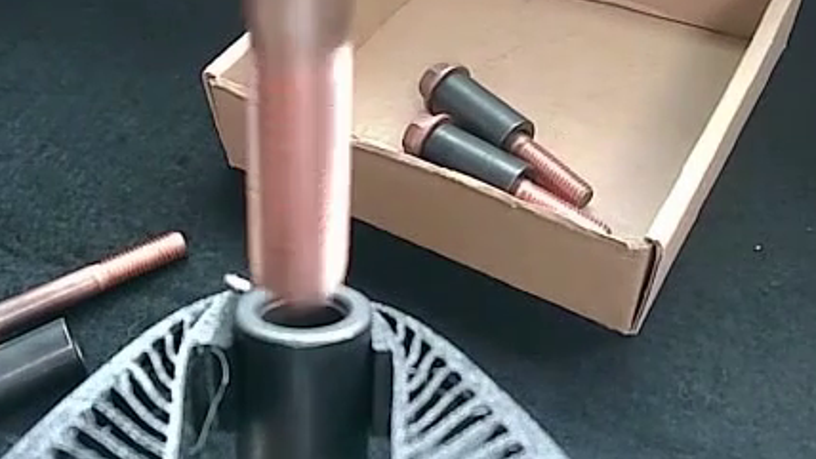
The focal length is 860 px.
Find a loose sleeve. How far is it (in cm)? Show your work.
Position in the image: (18, 368)
Opposite edges: (2, 343), (27, 400)
Span in pixels = √((27 - 2)² + (400 - 343)²) = 62 px
Actual span ≈ 1.9 cm
Depth = focal length · actual span / span in pixels = 860 · 1.9 / 62 = 26.4 cm
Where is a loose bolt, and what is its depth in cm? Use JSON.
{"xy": [69, 288], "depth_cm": 28.1}
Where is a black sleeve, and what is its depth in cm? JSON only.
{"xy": [298, 431], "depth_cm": 11.8}
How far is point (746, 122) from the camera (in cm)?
32.5
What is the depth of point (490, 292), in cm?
28.0
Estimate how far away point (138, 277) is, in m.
0.298
